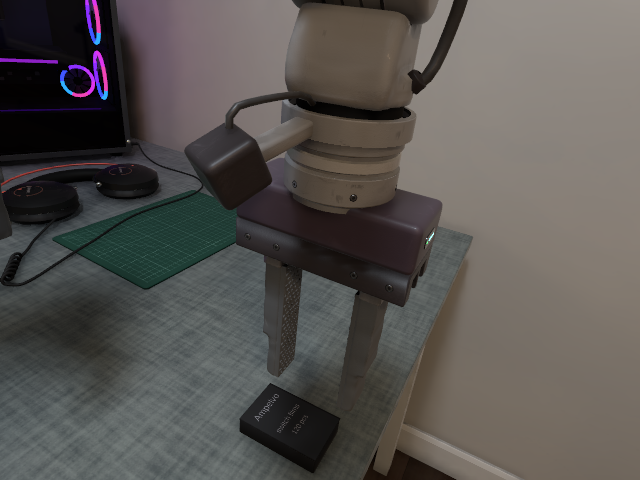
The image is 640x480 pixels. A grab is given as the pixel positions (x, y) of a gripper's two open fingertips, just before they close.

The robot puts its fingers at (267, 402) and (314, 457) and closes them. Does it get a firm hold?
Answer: No

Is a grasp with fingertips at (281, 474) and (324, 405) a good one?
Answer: Yes

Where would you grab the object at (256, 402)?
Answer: [[253, 457], [317, 403]]

